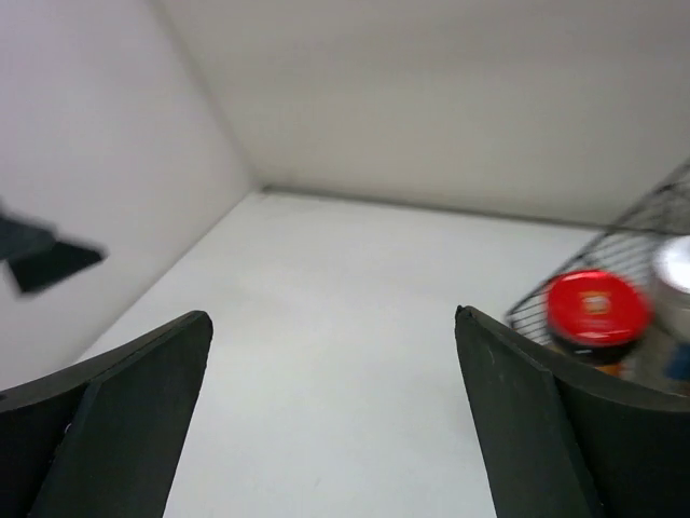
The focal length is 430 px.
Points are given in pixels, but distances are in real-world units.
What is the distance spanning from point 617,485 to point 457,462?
0.396 metres

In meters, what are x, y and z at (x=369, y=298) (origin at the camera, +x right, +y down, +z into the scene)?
(0.032, 0.052, 0.613)

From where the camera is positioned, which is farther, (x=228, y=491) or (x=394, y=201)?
(x=394, y=201)

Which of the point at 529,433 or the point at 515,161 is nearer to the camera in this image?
the point at 529,433

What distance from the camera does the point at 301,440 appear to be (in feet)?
1.593

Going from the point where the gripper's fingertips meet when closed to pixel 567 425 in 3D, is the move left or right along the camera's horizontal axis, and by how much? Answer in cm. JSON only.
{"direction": "right", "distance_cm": 4.4}

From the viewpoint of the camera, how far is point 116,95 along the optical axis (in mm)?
710

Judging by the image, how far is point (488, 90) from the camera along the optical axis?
55.0cm

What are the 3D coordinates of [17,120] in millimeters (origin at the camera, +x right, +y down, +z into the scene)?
(-481, -207, 615)

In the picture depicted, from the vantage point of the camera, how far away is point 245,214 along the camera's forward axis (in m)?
0.900

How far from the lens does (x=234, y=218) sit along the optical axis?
89.8 cm

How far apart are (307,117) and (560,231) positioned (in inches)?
18.07

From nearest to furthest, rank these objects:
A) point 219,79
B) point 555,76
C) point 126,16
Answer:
point 555,76 < point 126,16 < point 219,79

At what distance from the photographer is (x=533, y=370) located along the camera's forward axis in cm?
8.8

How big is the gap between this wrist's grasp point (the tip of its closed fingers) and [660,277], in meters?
0.265

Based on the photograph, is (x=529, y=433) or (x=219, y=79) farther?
(x=219, y=79)

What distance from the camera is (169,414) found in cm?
11.5

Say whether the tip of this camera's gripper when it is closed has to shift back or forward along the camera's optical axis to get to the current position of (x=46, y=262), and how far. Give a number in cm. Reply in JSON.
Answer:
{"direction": "forward", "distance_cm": 21.9}

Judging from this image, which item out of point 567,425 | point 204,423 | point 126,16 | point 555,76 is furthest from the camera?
point 126,16

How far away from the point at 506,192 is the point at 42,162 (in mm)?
712

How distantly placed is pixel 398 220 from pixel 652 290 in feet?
1.473

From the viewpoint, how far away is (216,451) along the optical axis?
1.668ft

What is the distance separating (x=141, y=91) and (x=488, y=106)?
22.95 inches

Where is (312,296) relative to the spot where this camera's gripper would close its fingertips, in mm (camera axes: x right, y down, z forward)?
(-48, 33, 502)

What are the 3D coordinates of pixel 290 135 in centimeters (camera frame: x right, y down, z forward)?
(-10.9, -24.4, 81.9)

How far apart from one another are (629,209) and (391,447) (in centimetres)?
43.5

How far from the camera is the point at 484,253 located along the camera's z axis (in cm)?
60.7
